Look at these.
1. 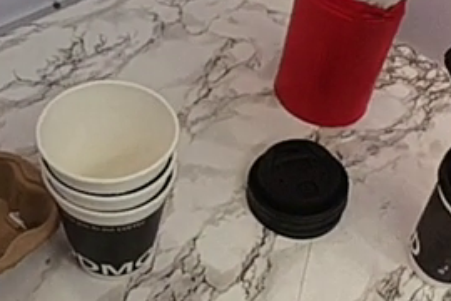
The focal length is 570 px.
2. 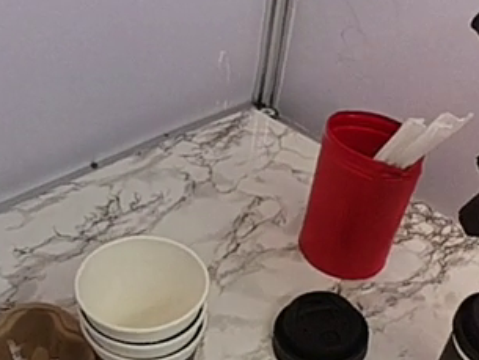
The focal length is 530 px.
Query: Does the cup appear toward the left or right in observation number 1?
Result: right
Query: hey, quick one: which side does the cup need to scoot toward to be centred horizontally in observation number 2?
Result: left
